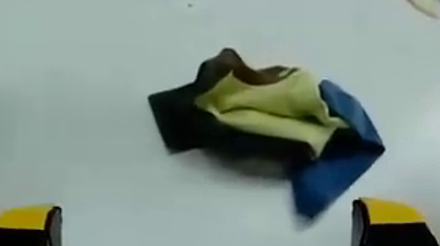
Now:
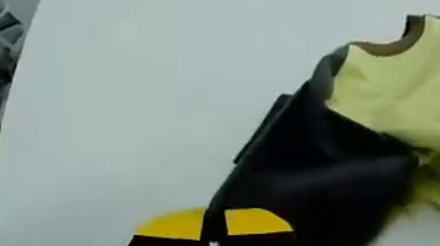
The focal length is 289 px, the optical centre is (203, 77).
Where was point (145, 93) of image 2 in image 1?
[61, 42]
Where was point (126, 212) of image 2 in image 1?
[17, 104]
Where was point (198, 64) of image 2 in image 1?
[104, 37]
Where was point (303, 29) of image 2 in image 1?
[187, 39]
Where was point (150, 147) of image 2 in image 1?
[49, 73]
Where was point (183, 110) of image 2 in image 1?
[79, 59]
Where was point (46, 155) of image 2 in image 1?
out of view
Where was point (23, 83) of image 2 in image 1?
out of view
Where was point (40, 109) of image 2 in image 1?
out of view
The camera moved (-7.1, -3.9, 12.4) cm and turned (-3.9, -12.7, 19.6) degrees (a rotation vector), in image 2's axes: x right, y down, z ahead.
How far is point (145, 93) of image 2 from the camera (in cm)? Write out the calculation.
Same point in image 1: (61, 42)
Lens distortion: too large to triangulate
Depth by eye ≈ 32.3 cm
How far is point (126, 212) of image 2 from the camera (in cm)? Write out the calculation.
Same point in image 1: (17, 104)
Lens distortion: too large to triangulate
Depth by eye ≈ 21.6 cm
